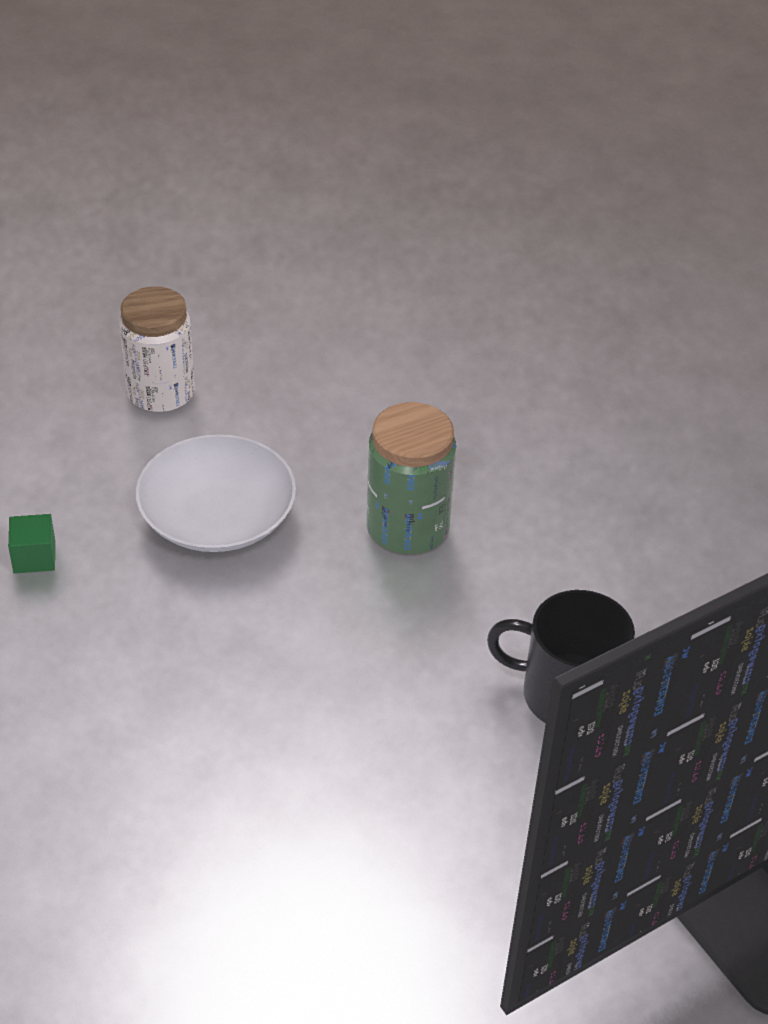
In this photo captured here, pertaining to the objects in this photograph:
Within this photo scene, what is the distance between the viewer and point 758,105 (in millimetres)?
2135

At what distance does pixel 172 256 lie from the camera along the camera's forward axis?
74.19 inches

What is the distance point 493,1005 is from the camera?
4.145ft

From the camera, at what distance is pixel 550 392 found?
1744mm

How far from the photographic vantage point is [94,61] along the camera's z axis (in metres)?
2.161

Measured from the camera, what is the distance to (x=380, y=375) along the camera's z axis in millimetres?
1755

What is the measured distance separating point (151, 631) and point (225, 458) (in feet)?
0.700

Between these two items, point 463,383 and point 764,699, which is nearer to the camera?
point 764,699

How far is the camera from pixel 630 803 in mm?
1060

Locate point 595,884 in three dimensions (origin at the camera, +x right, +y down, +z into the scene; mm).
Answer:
(139, 245, 1113)

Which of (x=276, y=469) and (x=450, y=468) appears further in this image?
(x=276, y=469)

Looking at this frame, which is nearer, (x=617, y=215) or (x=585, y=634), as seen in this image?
(x=585, y=634)

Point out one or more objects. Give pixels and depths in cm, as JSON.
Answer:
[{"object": "jar", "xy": [410, 478], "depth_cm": 150.1}, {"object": "bowl", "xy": [215, 492], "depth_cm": 162.4}]

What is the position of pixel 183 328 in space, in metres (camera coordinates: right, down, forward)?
(-0.196, -0.179, 1.648)

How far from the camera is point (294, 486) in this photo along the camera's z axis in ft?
5.215

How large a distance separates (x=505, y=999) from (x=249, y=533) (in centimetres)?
56.5

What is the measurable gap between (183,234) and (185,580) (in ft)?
1.726

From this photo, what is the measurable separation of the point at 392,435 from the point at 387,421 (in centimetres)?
1.9
